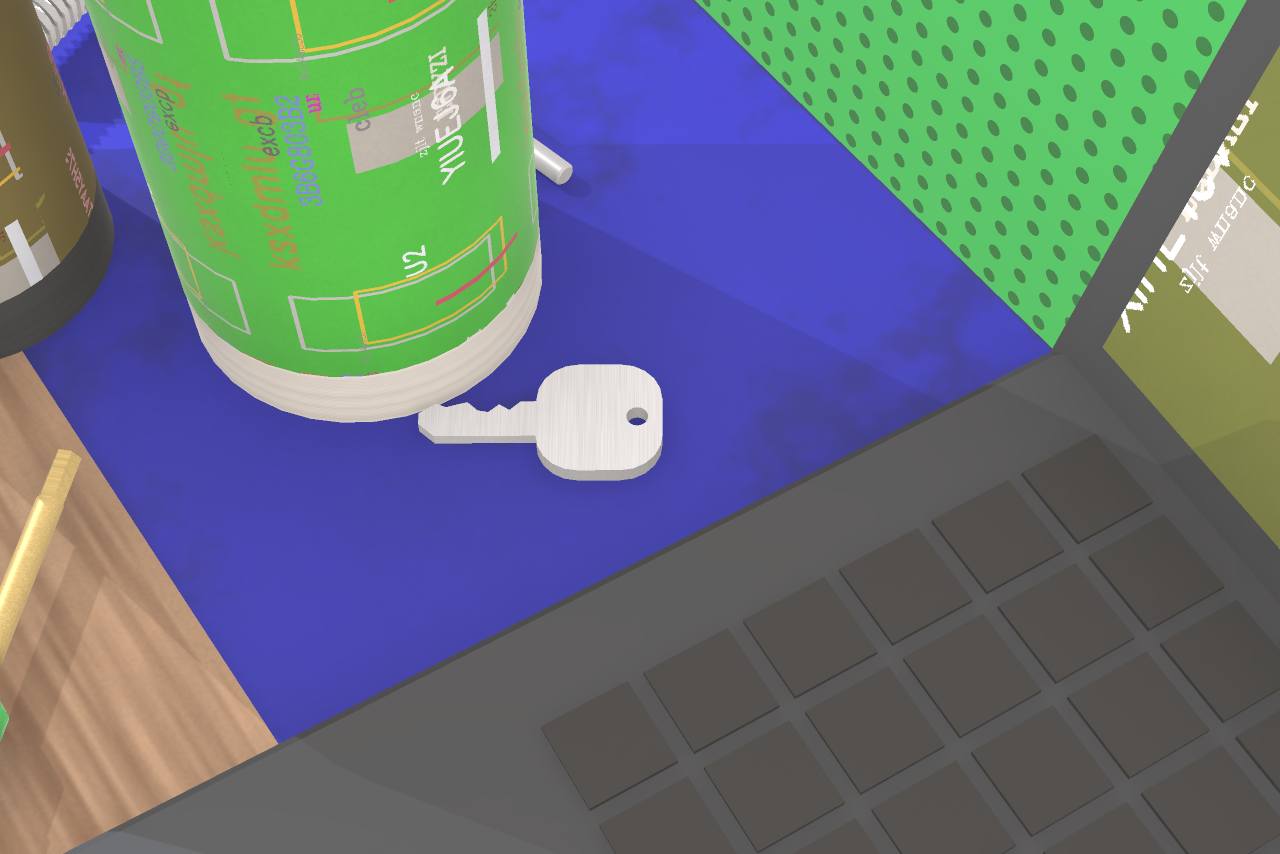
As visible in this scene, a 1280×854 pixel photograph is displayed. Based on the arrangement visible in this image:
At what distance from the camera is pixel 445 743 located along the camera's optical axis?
0.297 meters

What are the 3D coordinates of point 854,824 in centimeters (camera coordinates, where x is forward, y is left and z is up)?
(28.8, -3.3, -6.2)

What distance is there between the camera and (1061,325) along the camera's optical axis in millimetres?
780

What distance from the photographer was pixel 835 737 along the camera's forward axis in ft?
0.971

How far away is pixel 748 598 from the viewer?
1.019 ft

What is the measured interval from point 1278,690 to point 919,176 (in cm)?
53.7

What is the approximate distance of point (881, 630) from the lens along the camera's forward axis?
1.008 ft

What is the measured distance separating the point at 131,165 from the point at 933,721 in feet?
0.653

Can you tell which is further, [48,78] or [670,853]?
[48,78]

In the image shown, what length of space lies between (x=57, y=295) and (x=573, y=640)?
124mm

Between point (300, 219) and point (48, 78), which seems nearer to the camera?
point (300, 219)

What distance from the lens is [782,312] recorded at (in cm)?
35.9

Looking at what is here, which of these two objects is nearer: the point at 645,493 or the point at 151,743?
the point at 151,743

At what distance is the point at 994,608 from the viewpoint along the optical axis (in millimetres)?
310

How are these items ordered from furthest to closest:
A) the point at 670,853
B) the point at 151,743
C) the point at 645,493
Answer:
the point at 645,493
the point at 151,743
the point at 670,853

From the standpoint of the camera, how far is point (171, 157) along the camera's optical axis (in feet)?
0.964

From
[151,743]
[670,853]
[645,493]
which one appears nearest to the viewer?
[670,853]

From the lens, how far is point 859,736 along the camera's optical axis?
29.6cm

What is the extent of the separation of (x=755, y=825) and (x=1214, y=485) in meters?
0.099

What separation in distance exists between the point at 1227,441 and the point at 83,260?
0.211m

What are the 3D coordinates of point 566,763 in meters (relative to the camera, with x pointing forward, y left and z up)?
(0.294, 0.012, -0.053)

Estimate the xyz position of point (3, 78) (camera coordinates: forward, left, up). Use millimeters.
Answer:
(310, 106, 58)

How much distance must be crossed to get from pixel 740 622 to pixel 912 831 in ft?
0.146
